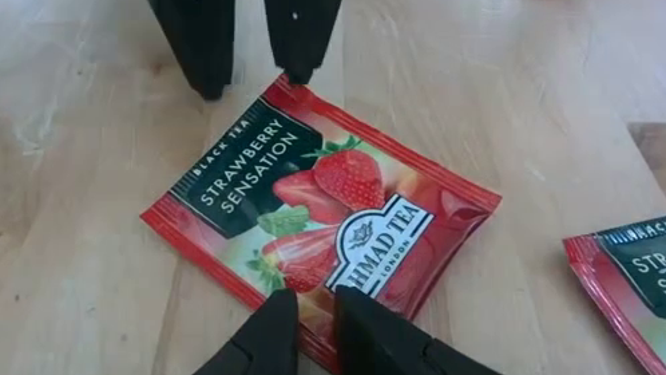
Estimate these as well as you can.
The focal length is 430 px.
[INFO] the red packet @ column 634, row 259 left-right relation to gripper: right
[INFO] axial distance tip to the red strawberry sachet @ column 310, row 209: 13 mm
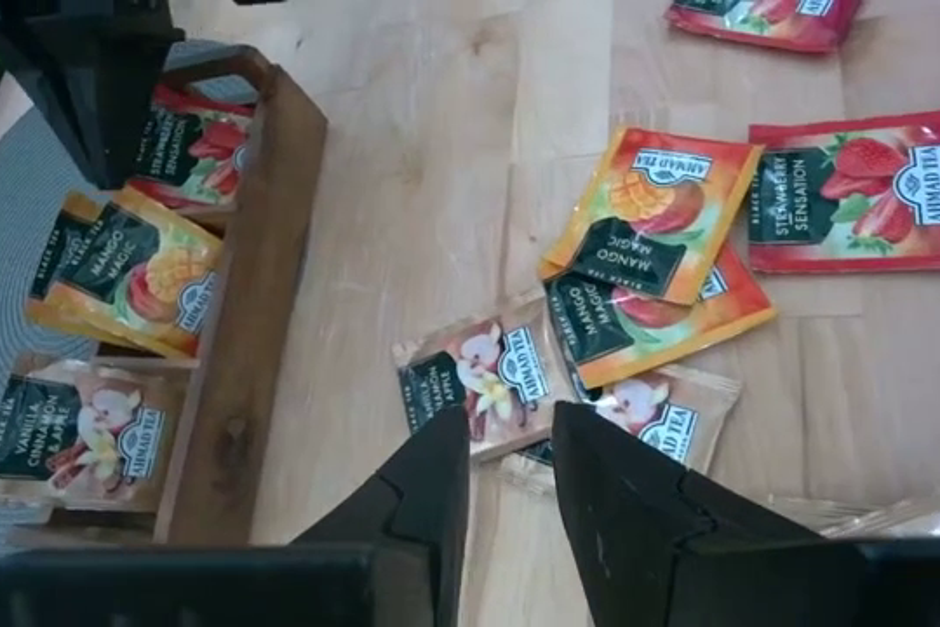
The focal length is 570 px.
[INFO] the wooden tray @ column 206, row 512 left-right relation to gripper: left
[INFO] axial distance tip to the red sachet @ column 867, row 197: 117 mm
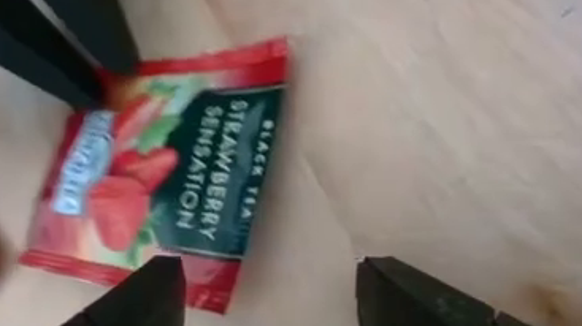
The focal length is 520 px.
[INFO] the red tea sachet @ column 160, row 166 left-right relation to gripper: left
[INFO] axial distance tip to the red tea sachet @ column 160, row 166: 33 mm
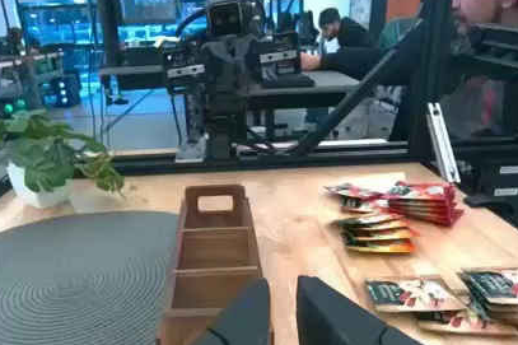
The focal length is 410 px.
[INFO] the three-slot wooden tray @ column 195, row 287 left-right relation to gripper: left
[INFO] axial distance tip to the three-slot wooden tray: 185 mm
